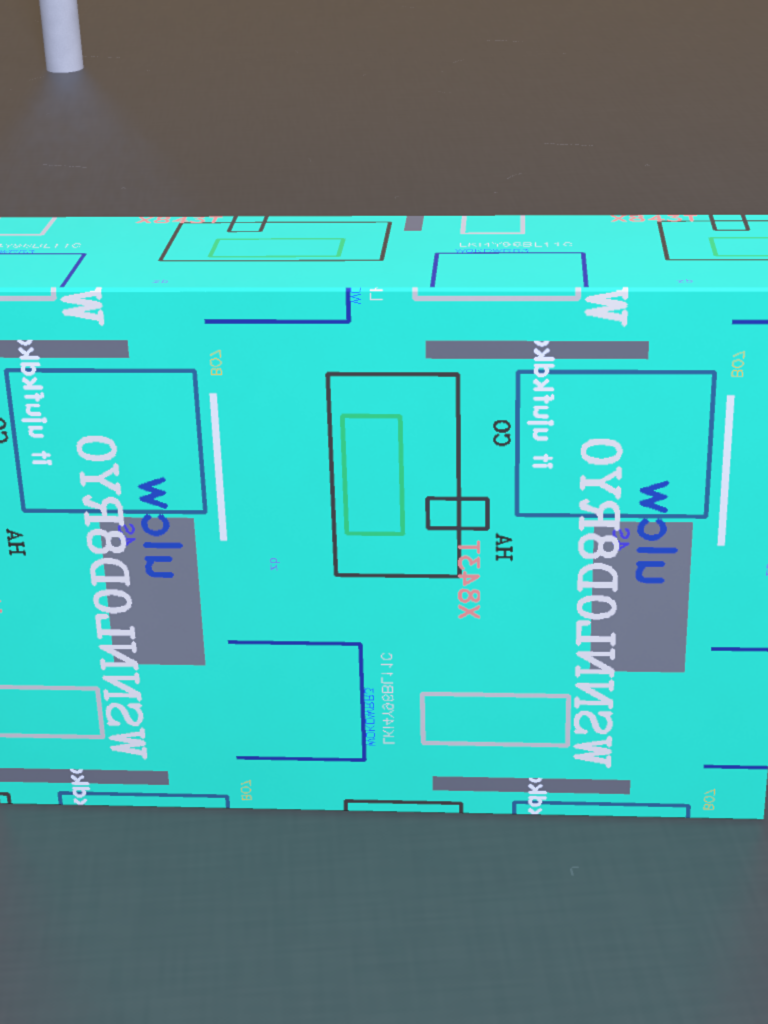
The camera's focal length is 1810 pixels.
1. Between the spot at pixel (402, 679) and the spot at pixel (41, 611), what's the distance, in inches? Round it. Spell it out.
four inches
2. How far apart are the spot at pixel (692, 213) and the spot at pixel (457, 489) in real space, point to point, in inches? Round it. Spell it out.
twenty-three inches
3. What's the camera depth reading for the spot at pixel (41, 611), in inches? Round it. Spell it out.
nineteen inches
